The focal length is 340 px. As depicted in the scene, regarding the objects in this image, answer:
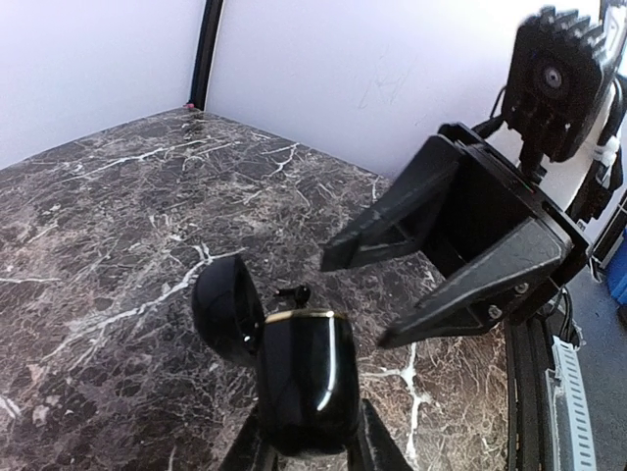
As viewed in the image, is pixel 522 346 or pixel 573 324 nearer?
pixel 522 346

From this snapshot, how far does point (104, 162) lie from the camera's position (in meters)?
0.43

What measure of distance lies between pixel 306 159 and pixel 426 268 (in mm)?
304

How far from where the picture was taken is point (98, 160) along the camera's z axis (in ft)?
1.41

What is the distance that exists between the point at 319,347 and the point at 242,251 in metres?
0.29

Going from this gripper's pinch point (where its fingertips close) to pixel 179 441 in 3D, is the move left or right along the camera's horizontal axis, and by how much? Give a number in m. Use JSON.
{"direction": "left", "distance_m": 0.084}

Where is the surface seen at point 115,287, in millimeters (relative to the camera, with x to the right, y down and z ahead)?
(-170, 44, 265)

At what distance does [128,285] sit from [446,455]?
11.90 inches

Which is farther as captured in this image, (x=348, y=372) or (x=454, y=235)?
(x=454, y=235)

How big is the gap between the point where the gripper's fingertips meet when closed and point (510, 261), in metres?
0.09

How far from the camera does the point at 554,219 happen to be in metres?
0.13

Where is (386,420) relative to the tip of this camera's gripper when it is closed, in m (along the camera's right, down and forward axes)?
(0.059, 0.086, 0.134)

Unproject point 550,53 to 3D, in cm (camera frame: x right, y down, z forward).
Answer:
(8.1, -6.1, 8.0)

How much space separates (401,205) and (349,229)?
2.5cm

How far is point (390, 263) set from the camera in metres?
0.40

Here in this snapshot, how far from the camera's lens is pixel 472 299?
10.8 centimetres

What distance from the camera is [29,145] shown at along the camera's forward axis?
1.339 feet

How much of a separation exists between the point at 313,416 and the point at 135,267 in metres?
0.28

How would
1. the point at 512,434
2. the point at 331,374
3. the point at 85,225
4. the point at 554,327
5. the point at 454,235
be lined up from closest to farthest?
the point at 331,374 < the point at 454,235 < the point at 512,434 < the point at 85,225 < the point at 554,327

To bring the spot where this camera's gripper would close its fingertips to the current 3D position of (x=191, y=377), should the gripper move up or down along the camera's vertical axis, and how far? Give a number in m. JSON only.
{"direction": "down", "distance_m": 0.047}

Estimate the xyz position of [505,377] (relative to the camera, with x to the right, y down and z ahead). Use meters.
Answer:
(0.204, 0.143, 0.282)

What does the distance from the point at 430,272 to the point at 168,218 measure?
32.4 cm

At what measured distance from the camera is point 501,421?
23.8cm

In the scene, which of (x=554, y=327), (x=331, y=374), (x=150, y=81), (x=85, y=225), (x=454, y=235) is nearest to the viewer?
(x=331, y=374)

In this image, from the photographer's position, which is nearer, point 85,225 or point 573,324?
point 85,225

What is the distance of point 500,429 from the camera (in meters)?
0.23

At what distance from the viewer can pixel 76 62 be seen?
1.394ft
